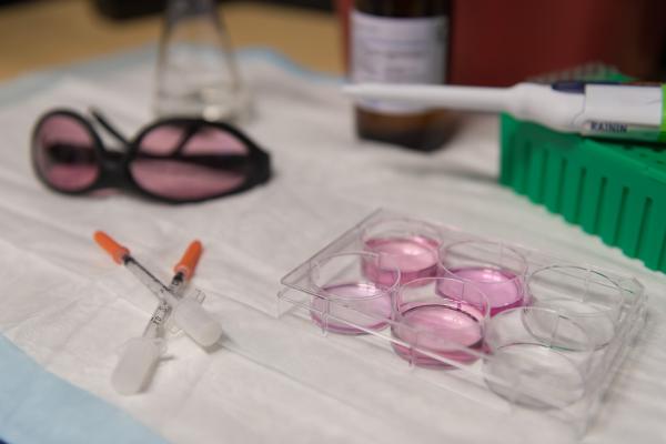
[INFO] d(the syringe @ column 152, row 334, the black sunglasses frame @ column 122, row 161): 138 millimeters
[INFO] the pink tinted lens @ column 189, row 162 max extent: 62 millimeters
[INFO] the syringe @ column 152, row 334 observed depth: 452 millimeters
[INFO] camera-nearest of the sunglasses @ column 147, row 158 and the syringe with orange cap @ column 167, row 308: The syringe with orange cap
